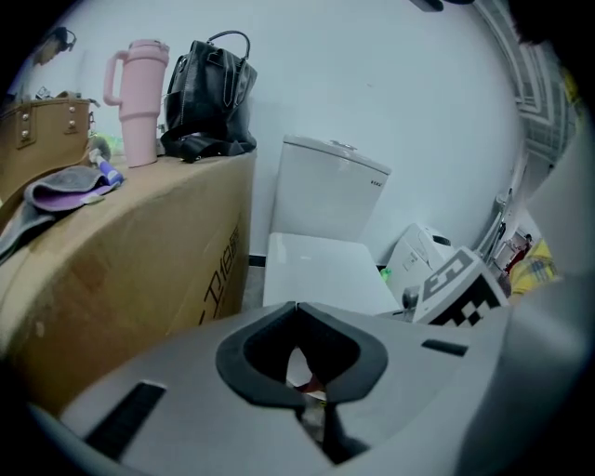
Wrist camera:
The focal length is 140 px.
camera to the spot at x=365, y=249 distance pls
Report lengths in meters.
0.479 meters.
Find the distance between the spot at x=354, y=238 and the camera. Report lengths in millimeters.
530 millimeters.
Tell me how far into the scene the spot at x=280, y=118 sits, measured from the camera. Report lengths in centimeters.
43.9 centimeters.
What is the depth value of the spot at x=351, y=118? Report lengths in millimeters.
450 millimeters.
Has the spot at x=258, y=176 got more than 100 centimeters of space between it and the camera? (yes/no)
No.
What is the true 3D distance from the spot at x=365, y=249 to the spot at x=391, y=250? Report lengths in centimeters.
61.0 centimeters.
